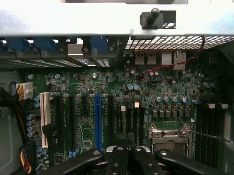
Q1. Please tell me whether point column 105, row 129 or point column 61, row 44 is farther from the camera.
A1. Point column 105, row 129

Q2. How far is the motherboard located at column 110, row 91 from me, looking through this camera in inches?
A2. 9.1 inches

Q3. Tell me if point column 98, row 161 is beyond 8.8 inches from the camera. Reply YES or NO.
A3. NO

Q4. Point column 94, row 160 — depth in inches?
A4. 3.4 inches

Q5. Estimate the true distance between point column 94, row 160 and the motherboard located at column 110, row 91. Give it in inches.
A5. 5.8 inches

